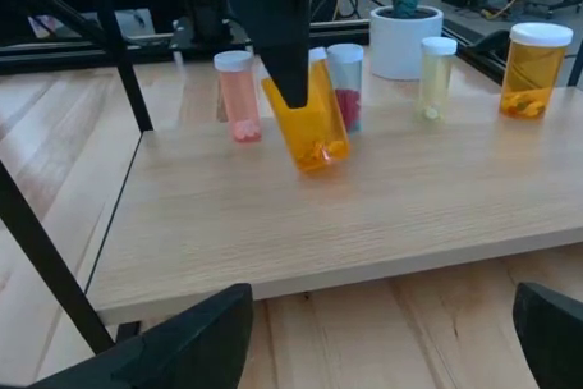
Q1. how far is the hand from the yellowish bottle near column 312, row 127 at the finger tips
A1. roughly 18.6 cm

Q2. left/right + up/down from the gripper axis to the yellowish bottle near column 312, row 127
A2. left: 3.3 cm, up: 2.3 cm

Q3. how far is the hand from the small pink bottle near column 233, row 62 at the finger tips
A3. roughly 25.5 cm

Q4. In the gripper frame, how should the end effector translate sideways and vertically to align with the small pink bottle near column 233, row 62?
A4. left: 9.4 cm, up: 6.4 cm

